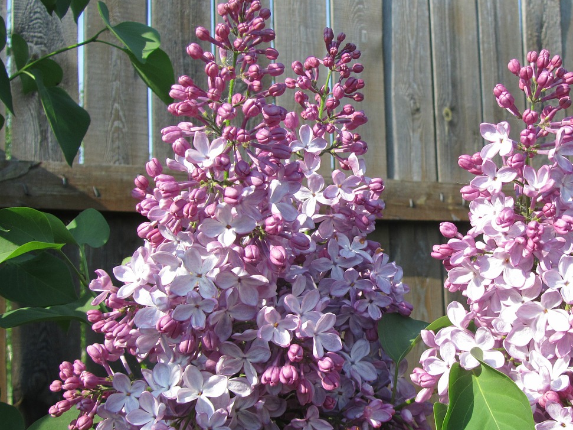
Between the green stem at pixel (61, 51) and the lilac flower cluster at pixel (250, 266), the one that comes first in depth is the lilac flower cluster.
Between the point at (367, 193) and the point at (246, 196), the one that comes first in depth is the point at (246, 196).
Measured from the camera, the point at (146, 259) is 43.1 centimeters away.
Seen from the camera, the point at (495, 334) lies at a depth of 43.4 centimeters.
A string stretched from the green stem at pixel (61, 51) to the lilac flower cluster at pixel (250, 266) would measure 22.4 centimeters.
